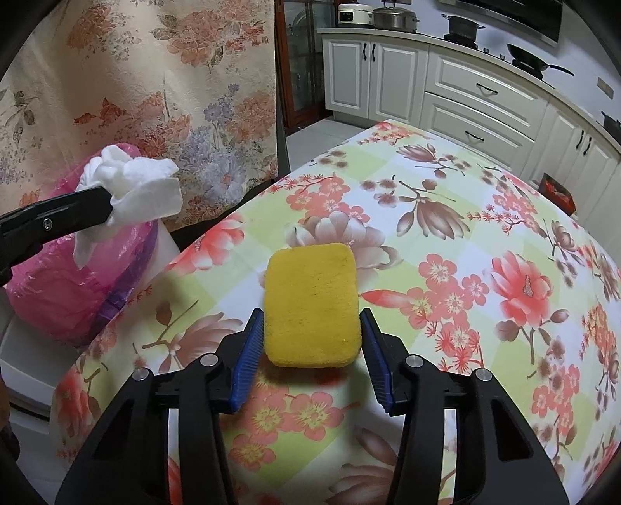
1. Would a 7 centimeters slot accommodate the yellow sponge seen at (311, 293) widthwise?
yes
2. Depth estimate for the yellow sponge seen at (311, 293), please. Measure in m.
0.121 meters
